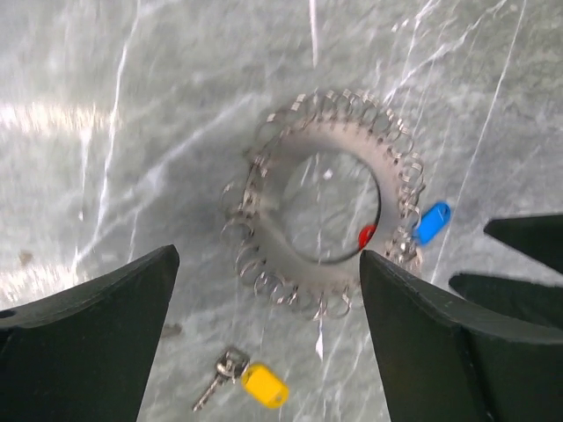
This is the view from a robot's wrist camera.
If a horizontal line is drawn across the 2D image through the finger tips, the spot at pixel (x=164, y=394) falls below it.
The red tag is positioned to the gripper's right.
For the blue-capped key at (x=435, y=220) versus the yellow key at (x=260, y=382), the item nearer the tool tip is the yellow key.
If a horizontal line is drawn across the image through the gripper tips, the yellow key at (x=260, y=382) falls below it.
